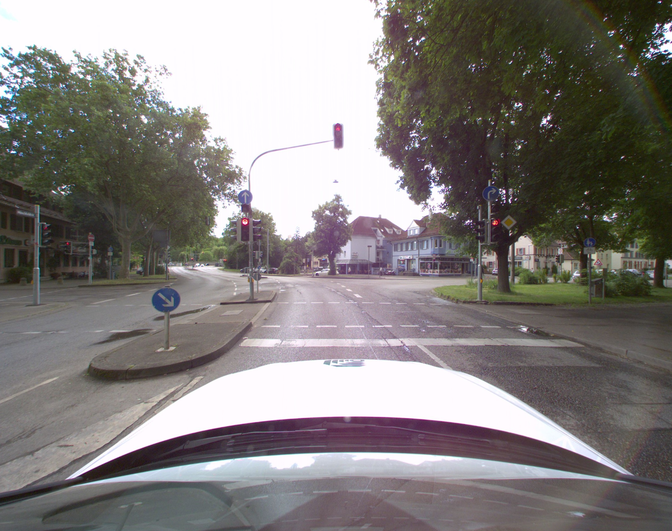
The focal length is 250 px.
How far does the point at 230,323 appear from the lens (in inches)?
239

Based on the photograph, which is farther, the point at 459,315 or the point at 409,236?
the point at 409,236

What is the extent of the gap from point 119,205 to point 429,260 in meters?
42.9

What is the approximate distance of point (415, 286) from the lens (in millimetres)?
20503

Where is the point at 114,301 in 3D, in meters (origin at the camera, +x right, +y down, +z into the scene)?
(-10.46, 1.73, 11.64)

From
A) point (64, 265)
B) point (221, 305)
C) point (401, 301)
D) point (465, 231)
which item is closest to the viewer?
point (221, 305)

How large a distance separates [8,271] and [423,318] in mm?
33308

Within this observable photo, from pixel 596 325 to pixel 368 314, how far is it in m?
5.93

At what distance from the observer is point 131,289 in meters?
18.1

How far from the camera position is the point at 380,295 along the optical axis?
12.9 metres

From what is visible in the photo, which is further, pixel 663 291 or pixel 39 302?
pixel 663 291

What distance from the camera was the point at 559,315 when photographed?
26.4ft

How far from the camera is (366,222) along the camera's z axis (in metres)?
62.7

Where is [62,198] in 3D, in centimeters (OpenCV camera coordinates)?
(-2634, -614, 2378)

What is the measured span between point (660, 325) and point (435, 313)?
5.73 meters

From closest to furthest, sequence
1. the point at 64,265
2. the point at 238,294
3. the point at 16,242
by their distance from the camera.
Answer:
the point at 238,294 < the point at 16,242 < the point at 64,265

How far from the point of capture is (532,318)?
7405 millimetres

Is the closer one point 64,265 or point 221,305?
point 221,305

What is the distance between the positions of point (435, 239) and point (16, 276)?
4964cm

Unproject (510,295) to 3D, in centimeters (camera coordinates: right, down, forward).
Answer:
(875, 163, 1295)

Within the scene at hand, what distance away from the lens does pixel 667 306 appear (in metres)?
10.7

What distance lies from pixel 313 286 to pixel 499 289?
11868mm

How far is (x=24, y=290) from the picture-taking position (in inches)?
693
